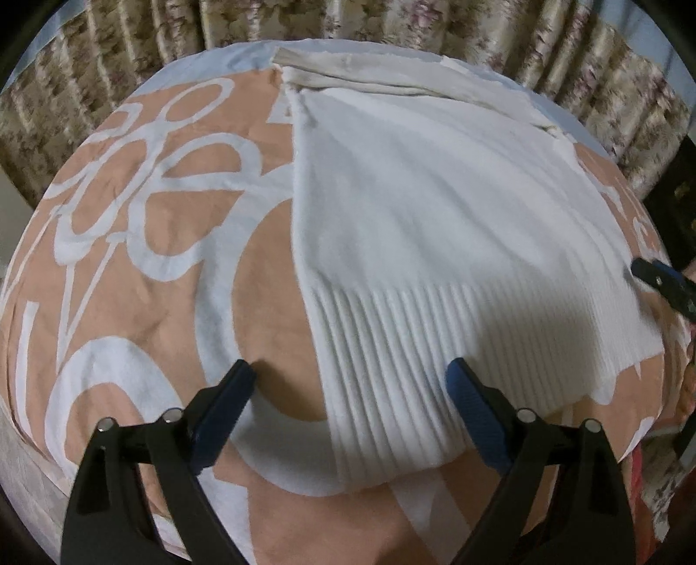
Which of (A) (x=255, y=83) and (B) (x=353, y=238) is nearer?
(B) (x=353, y=238)

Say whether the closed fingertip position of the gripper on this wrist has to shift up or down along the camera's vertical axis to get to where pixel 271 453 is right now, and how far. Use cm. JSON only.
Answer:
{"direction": "down", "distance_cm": 3.5}

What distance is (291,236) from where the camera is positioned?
0.142 meters

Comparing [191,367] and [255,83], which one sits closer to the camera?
[191,367]

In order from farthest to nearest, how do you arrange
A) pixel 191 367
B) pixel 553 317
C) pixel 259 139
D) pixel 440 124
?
pixel 440 124 → pixel 259 139 → pixel 553 317 → pixel 191 367

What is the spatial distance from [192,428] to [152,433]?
0.046 ft

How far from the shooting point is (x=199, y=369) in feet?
0.343

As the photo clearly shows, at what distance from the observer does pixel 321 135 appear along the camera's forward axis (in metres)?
0.180

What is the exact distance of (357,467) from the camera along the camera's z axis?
0.092 metres

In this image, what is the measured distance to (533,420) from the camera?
0.062 m

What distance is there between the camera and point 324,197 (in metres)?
0.151

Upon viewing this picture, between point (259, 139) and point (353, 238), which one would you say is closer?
point (353, 238)

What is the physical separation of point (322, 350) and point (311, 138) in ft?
0.503

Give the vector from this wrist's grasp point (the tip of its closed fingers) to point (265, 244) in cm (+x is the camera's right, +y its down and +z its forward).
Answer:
(-4.5, -5.7, 0.8)

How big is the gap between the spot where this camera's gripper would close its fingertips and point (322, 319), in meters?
0.025

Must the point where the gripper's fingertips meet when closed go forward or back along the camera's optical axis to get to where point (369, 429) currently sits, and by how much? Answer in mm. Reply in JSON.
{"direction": "back", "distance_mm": 30}

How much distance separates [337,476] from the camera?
0.090 m

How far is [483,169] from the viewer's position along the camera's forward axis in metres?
0.189

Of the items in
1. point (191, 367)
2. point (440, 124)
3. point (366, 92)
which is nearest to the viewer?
point (191, 367)

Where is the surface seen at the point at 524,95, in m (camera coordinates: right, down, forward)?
(0.312, -0.338, 0.303)

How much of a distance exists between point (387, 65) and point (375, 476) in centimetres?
42.1

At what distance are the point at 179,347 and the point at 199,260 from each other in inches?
1.95

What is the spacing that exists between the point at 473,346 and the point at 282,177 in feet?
0.503

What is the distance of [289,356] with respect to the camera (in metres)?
0.113

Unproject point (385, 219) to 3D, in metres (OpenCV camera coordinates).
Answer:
(0.022, -0.039, 0.152)

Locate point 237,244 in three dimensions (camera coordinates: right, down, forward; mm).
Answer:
(-61, -23, 137)

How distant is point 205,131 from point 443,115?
238mm
